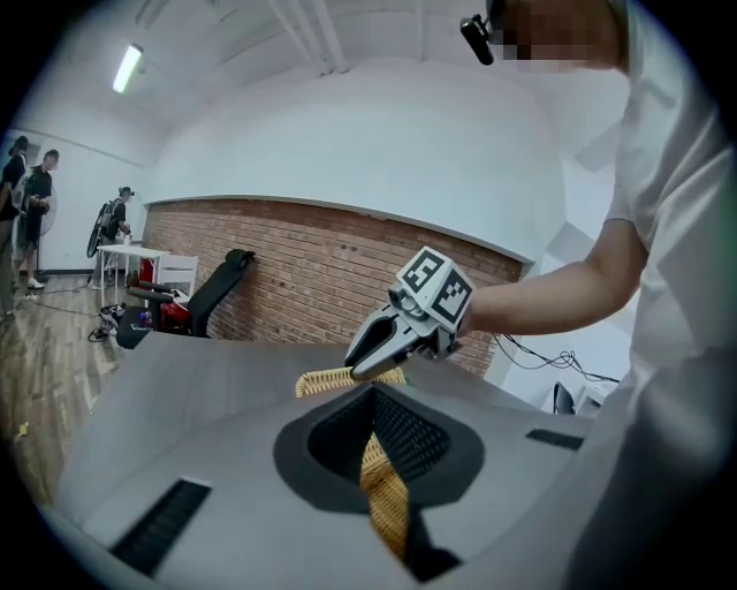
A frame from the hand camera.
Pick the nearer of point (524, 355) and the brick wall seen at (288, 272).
point (524, 355)
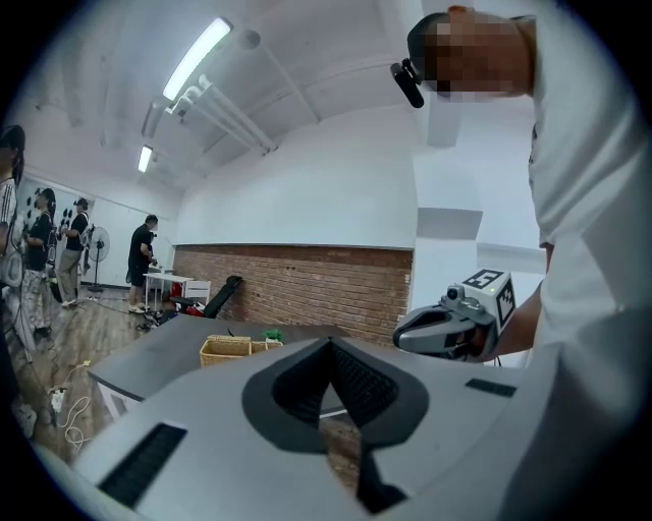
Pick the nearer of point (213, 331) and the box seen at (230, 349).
the box seen at (230, 349)
